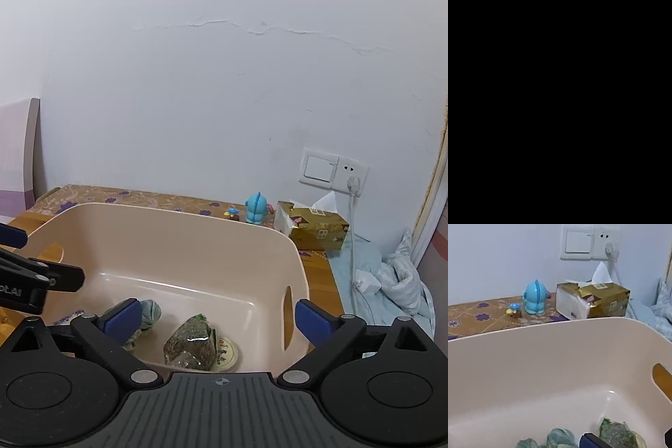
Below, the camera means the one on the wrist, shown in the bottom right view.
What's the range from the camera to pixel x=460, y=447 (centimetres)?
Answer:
28.6
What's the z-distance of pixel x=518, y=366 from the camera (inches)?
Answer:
12.4
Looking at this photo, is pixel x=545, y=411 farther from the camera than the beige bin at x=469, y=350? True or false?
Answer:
True
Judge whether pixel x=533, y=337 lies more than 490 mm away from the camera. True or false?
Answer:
False
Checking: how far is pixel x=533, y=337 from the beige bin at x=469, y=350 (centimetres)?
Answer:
7.2
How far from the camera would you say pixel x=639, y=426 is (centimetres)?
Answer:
34.6
